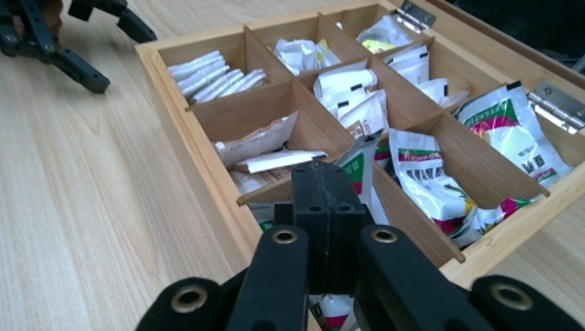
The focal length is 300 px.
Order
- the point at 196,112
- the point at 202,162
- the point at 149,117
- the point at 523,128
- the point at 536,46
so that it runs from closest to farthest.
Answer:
the point at 202,162 → the point at 196,112 → the point at 523,128 → the point at 149,117 → the point at 536,46

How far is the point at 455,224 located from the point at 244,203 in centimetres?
10.5

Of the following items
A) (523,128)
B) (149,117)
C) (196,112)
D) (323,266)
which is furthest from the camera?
(149,117)

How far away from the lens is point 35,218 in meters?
0.20

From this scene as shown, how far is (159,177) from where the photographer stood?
0.750 feet

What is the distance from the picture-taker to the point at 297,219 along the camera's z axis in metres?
0.08

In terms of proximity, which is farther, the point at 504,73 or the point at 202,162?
the point at 504,73

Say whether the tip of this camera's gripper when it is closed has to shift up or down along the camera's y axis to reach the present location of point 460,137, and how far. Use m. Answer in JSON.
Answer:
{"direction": "up", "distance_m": 0.024}

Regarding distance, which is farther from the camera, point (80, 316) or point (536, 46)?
point (536, 46)

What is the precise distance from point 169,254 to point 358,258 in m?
0.16

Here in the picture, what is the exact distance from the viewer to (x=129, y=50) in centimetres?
32.9

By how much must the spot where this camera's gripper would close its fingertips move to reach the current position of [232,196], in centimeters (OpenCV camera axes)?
(-3.6, 0.8, 2.5)

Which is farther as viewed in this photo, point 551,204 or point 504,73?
point 504,73

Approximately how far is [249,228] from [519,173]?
0.476 ft

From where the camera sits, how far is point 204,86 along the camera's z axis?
0.21 meters

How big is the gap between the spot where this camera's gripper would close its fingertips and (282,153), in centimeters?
8.5

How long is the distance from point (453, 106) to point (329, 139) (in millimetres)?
84

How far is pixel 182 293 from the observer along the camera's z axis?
0.182 ft

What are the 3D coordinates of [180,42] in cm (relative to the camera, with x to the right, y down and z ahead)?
(-7.9, -8.8, 21.2)

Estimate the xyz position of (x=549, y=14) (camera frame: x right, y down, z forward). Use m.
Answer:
(1.305, -0.764, 1.511)

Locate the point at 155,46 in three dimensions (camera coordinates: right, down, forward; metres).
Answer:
(-0.095, -0.082, 0.206)

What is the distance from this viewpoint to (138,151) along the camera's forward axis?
0.795 ft

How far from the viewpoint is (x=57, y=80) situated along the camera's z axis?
28.7 cm

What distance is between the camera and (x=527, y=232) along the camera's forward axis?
138 millimetres

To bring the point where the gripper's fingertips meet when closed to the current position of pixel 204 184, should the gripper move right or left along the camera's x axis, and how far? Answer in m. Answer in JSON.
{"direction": "left", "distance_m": 0.050}

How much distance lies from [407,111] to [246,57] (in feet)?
0.43

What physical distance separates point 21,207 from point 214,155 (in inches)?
6.29
